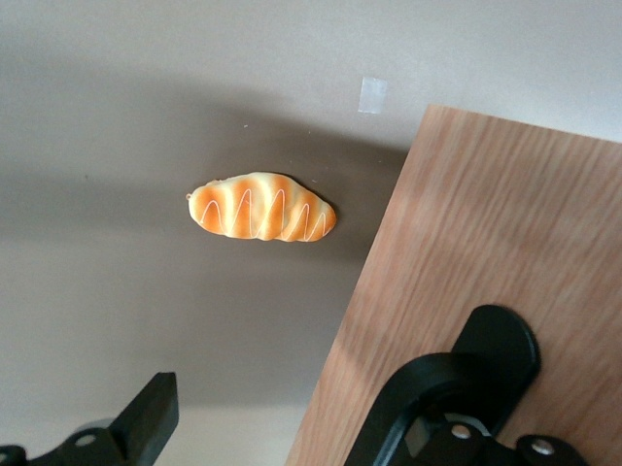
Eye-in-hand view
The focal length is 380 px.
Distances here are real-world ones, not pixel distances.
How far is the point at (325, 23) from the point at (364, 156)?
I'd say 121 mm.
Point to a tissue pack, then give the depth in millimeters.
I can't spot any tissue pack.
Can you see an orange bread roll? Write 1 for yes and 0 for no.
1
